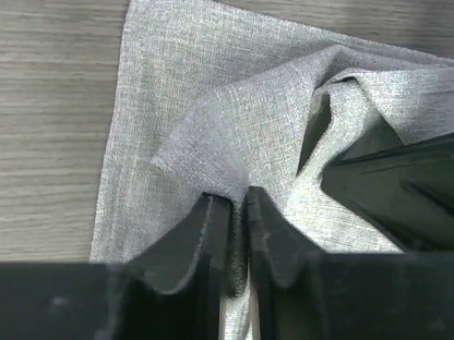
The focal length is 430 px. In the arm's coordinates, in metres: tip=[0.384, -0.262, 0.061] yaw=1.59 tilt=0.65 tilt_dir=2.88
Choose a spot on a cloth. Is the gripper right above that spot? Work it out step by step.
Cloth: at (237, 99)
Where the gripper would land: (236, 195)
Gap right in the picture ≈ 0.003 m
Gap up in the picture ≈ 0.031 m
Picture right, in the arm's axes = (cos(yaw), sin(yaw)) = (cos(1.59), sin(1.59)) = (-0.019, 1.000)
Picture up, in the arm's axes = (-sin(yaw), cos(yaw)) = (-1.000, -0.019)
Move = gap right × picture right + gap up × picture up = 0.003 × (-0.019, 1.000) + 0.031 × (-1.000, -0.019) = (-0.031, 0.002) m
New position = tip + move = (0.384, -0.262) + (-0.031, 0.002) = (0.353, -0.260) m
Length of the move = √((-0.031)² + 0.002²) = 0.031 m
Lined up (within 0.02 m)? 0.031 ≥ 0.02, so no
